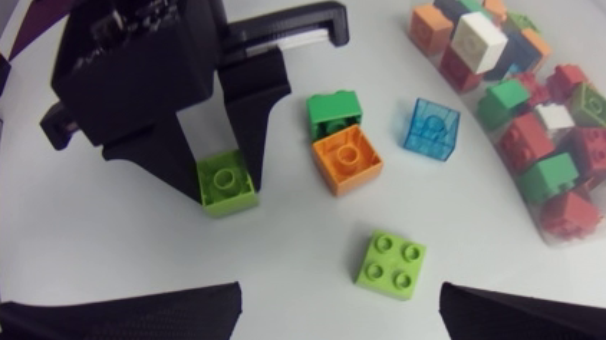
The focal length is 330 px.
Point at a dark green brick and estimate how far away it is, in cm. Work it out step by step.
Position in the image: (335, 112)
Endpoints: (308, 120), (360, 103)
Size in pixels = √((360 − 308)² + (120 − 103)²) = 55 px
True size ≈ 3.4 cm
Depth = focal length × true size ÷ size in pixels = 330 × 3.4 ÷ 55 = 20.4 cm
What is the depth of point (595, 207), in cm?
14.5
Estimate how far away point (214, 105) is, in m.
0.226
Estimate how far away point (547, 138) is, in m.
0.167
